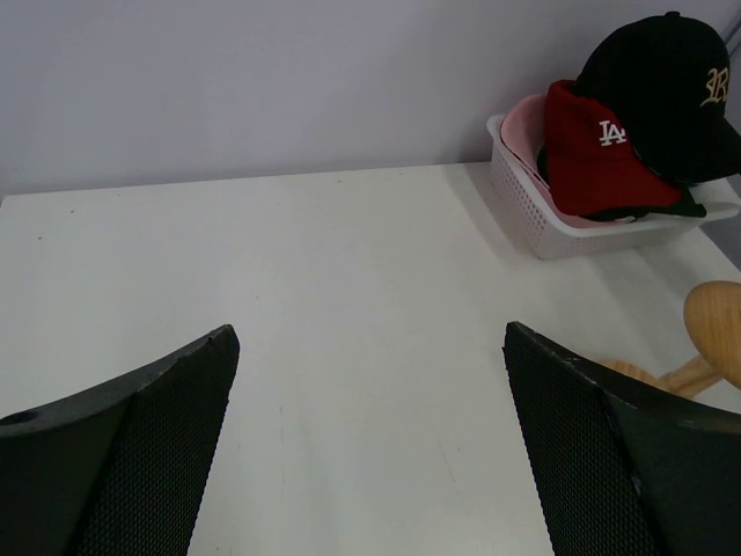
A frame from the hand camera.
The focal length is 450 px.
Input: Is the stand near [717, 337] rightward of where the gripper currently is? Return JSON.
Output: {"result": true}
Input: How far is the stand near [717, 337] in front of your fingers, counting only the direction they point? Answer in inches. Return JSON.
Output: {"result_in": 4.7}
